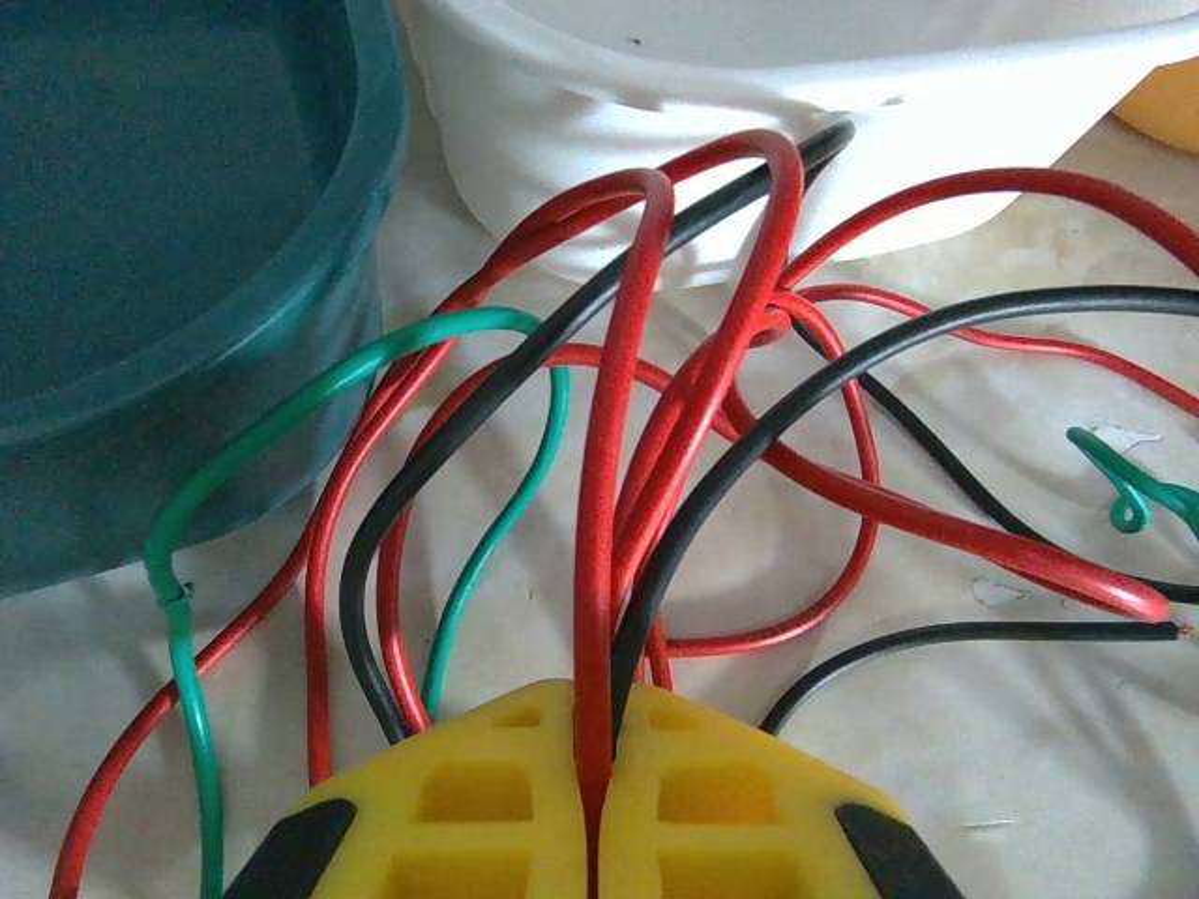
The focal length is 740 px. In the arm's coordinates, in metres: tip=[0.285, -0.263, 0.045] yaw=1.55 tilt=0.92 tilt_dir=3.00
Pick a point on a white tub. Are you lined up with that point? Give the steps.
White tub: at (551, 92)
Where the gripper would land if lowered vertically: (593, 724)
Gap right in the picture ≈ -0.011 m
Gap up in the picture ≈ 0.078 m
Picture right, in the arm's axes = (cos(yaw), sin(yaw)) = (cos(1.55), sin(1.55)) = (0.021, 1.000)
Picture up, in the arm's axes = (-sin(yaw), cos(yaw)) = (-1.000, 0.021)
Move = gap right * picture right + gap up * picture up = -0.011 * (0.021, 1.000) + 0.078 * (-1.000, 0.021) = (-0.078, -0.009) m
Goal = tip + move = (0.285, -0.263) + (-0.078, -0.009) = (0.207, -0.272) m
Distance to move = sqrt((-0.078)^2 + (-0.009)^2) = 0.079 m
Lined up (within 0.02 m)? 0.079 >= 0.02, so no
